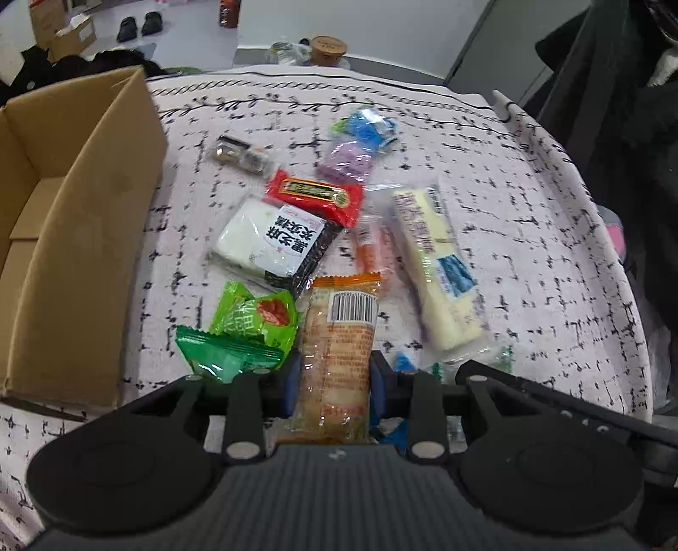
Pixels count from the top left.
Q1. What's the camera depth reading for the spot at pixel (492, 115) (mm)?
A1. 332 millimeters

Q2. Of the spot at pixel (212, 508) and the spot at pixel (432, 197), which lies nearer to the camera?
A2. the spot at pixel (212, 508)

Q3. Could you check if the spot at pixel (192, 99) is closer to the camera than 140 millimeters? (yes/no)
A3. no

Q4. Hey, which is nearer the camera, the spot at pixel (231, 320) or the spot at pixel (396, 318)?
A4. the spot at pixel (231, 320)

